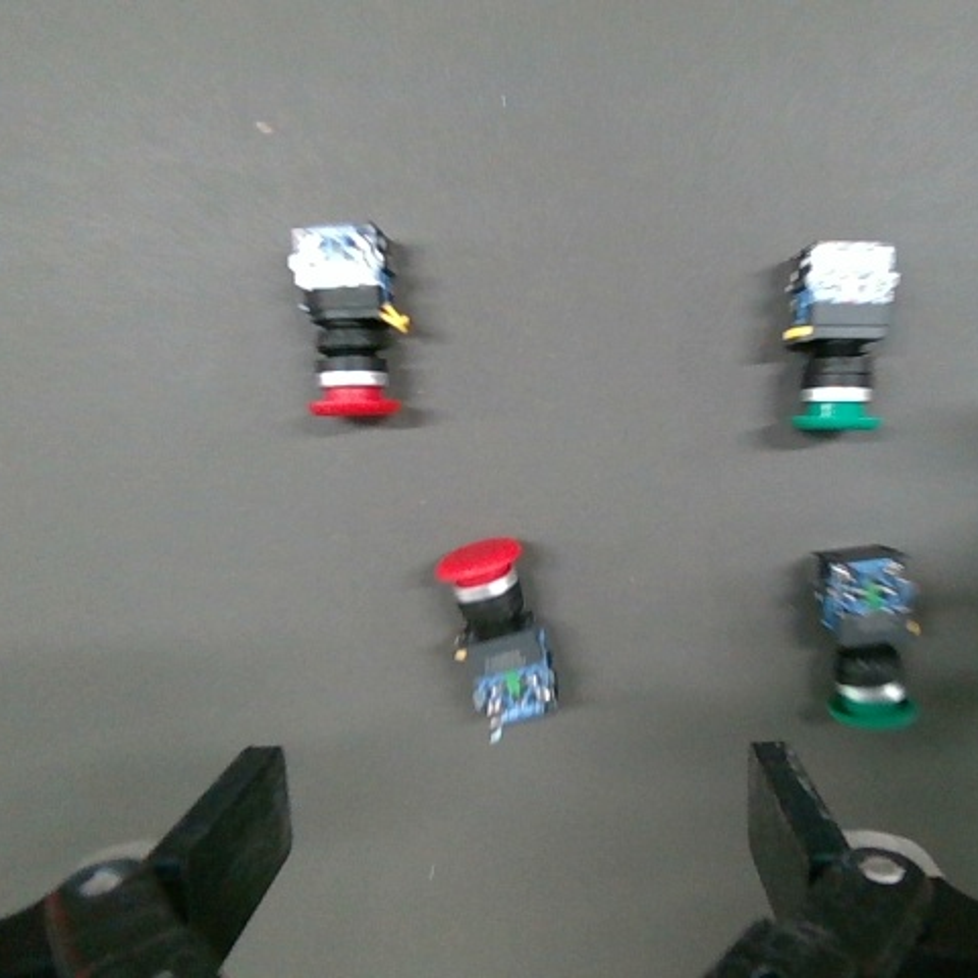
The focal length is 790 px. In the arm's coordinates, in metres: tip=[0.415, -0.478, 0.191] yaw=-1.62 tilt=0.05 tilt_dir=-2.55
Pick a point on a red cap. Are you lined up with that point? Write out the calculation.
Red cap: at (485, 561)
Spot straight below the gripper: (536, 577)
Error right in the picture: about -0.022 m
Error up in the picture: about 0.013 m
Picture right, in the arm's axes = (cos(yaw), sin(yaw)) = (cos(-1.62), sin(-1.62)) = (-0.049, -0.999)
Picture up, in the arm's axes = (-sin(yaw), cos(yaw)) = (0.999, -0.049)
Move = error right * picture right + error up * picture up = -0.022 * (-0.049, -0.999) + 0.013 * (0.999, -0.049) = (0.014, 0.021) m
Goal = tip + move = (0.415, -0.478) + (0.014, 0.021) = (0.429, -0.457) m
Distance to move = sqrt(0.014^2 + 0.021^2) = 0.025 m
Lined up (within 0.02 m)? 0.025 >= 0.02, so no
